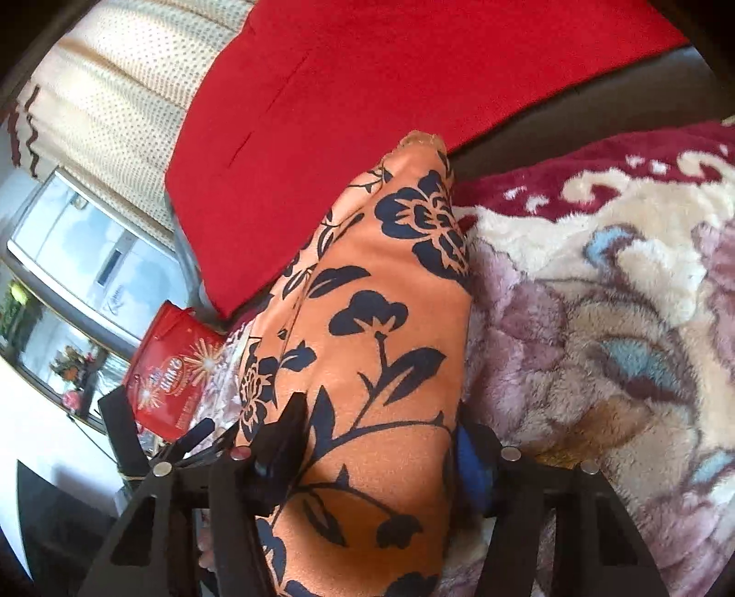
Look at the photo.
Input: Which lies at the greater depth: the red tub or the spot at pixel (485, 277)?
Output: I think the red tub.
Input: What's farther from the viewpoint: the spot at pixel (393, 362) or the spot at pixel (156, 165)?
Output: The spot at pixel (156, 165) is the farther one.
